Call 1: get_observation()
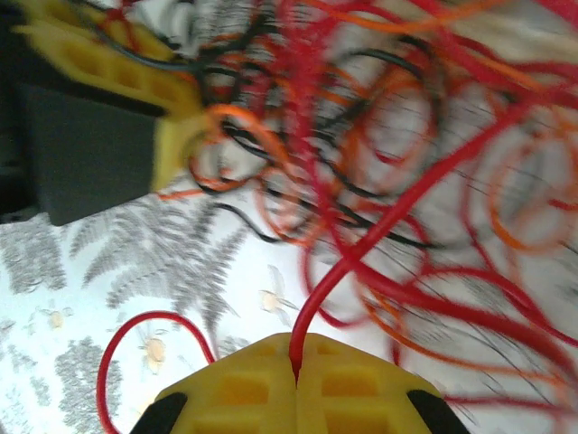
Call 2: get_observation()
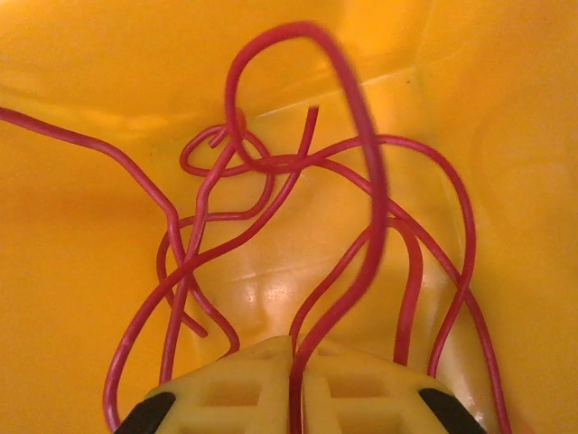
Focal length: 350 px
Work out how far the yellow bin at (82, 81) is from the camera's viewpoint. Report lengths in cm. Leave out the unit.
7.9
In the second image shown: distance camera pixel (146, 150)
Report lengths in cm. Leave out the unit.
12.1
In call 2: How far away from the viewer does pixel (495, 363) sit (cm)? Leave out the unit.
10.3
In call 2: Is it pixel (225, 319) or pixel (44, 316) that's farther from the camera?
pixel (225, 319)
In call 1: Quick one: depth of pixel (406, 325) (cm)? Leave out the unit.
11.0
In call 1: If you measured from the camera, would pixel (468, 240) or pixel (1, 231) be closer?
pixel (468, 240)
